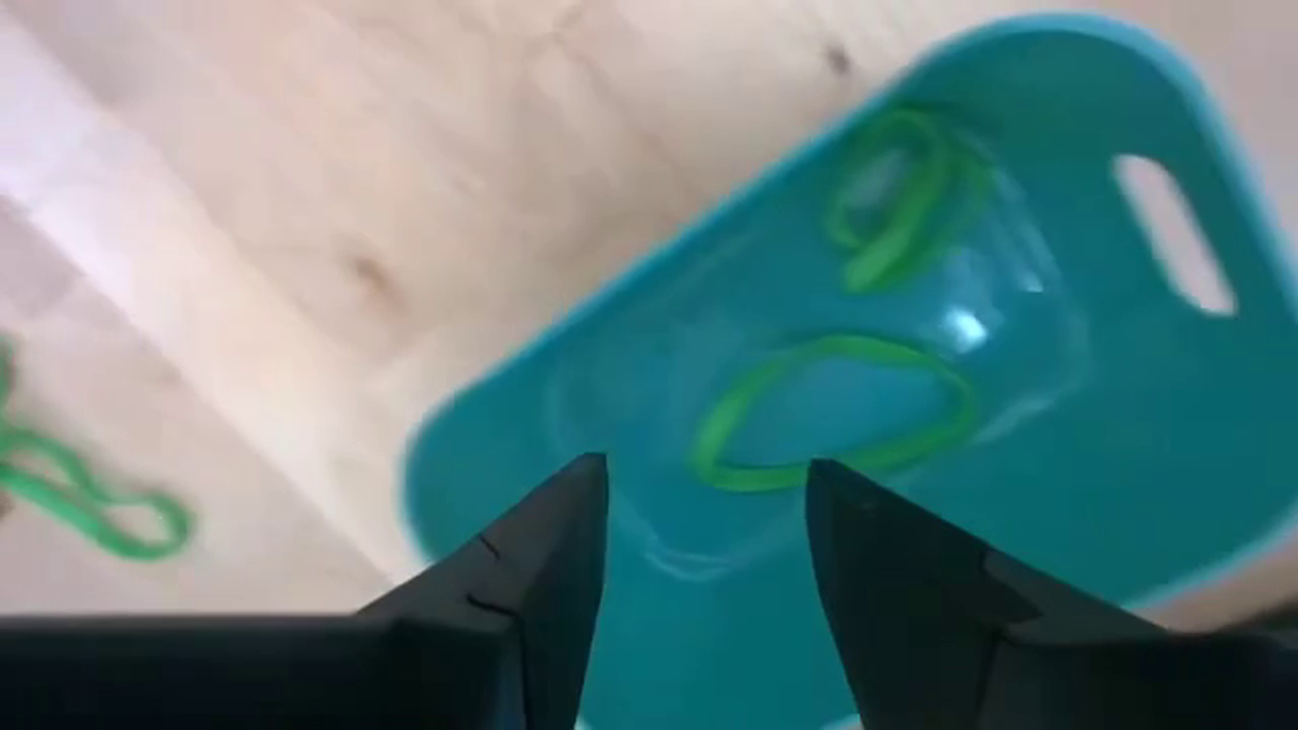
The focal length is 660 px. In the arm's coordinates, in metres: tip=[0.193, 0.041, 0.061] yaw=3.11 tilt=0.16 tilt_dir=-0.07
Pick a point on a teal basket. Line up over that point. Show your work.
Teal basket: pixel (1120, 475)
Spot straight below the gripper: (732, 351)
Error right in the image ≈ 0.082 m
Error up in the image ≈ -0.013 m
Image right, in the arm's axes = (cos(yaw), sin(yaw)) = (cos(3.11), sin(3.11)) = (-1.000, 0.032)
Image up, in the arm's axes = (-sin(yaw), cos(yaw)) = (-0.032, -1.000)
Move = error right × image right + error up × image up = 0.082 × (-1.000, 0.032) + (-0.013) × (-0.032, -1.000) = (-0.082, 0.016) m
New position = tip + move = (0.193, 0.041) + (-0.082, 0.016) = (0.111, 0.057) m
Length of the move = √((-0.082)² + 0.016²) = 0.084 m
Lined up before the move (within 0.02 m)? 0.084 ≥ 0.02, so no
